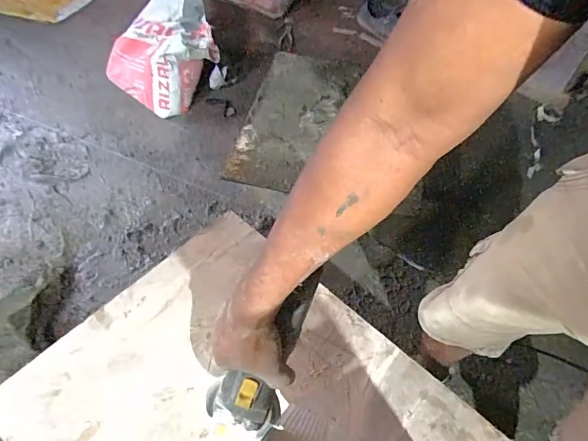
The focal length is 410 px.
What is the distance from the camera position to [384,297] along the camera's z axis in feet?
4.137

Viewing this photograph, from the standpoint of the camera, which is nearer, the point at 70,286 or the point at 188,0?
the point at 70,286

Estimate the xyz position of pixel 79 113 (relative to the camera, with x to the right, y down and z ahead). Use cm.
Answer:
(-80.8, -39.8, 158.7)

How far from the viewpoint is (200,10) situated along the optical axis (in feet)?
5.134

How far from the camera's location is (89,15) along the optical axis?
2.027m

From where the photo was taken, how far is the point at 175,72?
1533 millimetres

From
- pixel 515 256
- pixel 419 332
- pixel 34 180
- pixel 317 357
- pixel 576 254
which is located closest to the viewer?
pixel 576 254

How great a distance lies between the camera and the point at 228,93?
1718 mm

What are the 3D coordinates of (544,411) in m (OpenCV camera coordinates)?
(0.695, 0.530, 1.109)

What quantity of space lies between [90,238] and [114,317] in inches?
23.39

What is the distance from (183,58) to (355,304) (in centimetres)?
105.5

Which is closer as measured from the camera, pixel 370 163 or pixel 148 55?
pixel 370 163

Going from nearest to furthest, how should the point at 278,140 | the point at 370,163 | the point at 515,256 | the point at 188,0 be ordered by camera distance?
1. the point at 370,163
2. the point at 515,256
3. the point at 278,140
4. the point at 188,0

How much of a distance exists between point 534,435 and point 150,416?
102.8 cm

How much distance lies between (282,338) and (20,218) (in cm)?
121.3

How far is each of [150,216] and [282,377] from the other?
1.035m

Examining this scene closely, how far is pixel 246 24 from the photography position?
75.38 inches

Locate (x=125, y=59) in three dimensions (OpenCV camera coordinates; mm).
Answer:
(-613, -582, 1546)

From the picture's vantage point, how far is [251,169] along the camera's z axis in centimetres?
102.7

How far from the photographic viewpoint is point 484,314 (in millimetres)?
646

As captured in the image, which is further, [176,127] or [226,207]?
[176,127]

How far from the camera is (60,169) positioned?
143.0cm

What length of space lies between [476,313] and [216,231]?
54.7cm
